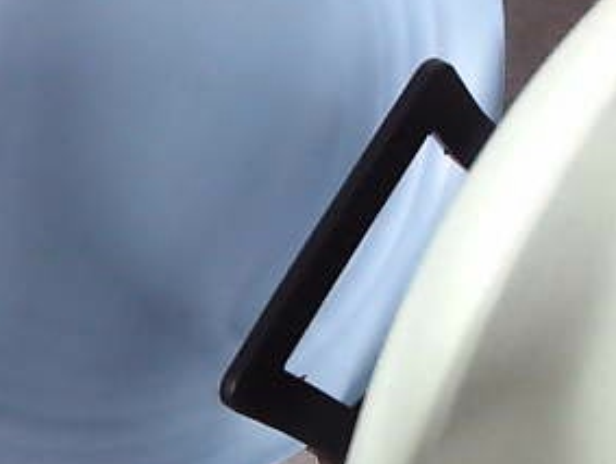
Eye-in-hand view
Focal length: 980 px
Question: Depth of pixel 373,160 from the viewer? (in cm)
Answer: 25.2

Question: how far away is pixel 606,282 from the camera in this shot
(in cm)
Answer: 13.7

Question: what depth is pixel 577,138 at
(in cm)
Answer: 10.0

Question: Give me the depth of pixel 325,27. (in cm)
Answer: 27.4

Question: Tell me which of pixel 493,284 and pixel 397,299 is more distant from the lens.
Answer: pixel 397,299

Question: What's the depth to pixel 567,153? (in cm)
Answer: 10.0

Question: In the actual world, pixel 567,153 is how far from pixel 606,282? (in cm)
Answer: 4.3

